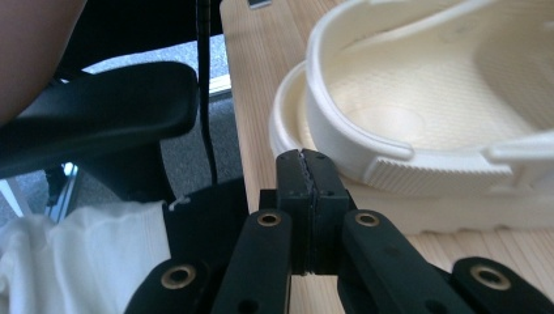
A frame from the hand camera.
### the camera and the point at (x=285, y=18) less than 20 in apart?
Yes.

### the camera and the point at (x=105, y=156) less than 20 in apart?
Yes.

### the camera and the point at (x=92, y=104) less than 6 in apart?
No.

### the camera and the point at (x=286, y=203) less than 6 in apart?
Yes.

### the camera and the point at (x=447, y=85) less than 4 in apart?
No.

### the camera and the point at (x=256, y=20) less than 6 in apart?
No.

